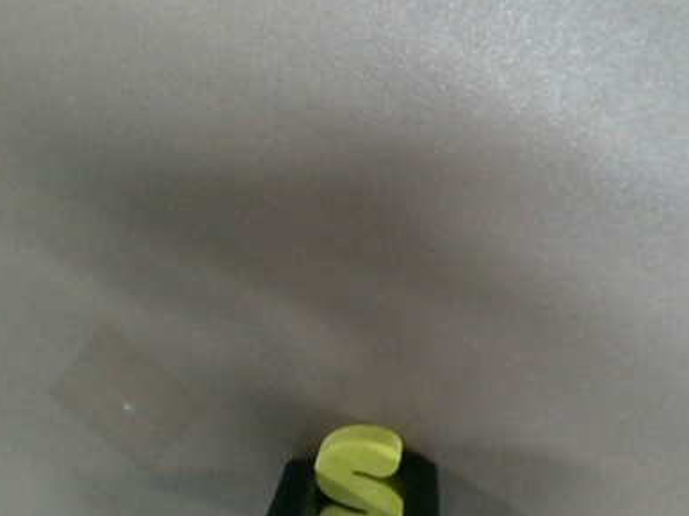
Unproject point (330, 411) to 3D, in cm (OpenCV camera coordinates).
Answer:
(-0.3, 3.4, 15.5)

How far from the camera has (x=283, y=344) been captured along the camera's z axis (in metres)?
0.153

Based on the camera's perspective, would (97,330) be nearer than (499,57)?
No

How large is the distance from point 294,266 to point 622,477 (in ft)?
0.287

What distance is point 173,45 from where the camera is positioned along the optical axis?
143 millimetres

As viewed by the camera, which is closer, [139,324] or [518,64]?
[518,64]

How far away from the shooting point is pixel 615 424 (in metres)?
0.148

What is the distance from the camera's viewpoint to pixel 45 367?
0.161 meters

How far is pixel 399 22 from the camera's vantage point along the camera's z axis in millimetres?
136

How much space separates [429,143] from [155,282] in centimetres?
6.6

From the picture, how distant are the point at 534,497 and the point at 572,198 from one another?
0.225 ft

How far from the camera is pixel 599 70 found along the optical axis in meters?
0.134

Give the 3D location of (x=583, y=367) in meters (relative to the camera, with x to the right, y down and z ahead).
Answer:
(0.052, 0.024, 0.146)

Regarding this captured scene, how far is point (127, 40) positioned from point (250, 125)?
0.098ft

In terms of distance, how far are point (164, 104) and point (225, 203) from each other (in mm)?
24

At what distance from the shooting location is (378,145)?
0.465 ft

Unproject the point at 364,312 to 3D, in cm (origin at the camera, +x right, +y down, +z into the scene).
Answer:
(0.5, 1.2, 14.9)

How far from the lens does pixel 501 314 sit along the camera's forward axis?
146 millimetres

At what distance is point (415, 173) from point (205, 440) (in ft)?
0.252

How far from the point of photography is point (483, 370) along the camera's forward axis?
0.149 m
